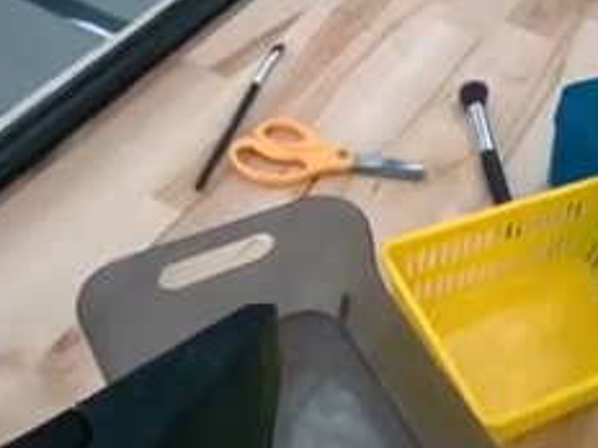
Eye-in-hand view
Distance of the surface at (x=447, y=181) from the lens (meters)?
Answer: About 0.539 m.
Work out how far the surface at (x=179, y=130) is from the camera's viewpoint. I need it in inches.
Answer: About 22.0 in.
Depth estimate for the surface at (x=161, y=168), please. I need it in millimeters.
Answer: About 537 mm.
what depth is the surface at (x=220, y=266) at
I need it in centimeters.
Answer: About 41.6 cm.
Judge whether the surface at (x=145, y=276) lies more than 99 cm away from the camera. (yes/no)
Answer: No.
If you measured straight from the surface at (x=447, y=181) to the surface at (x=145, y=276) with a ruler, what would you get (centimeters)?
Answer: About 22.4 cm.
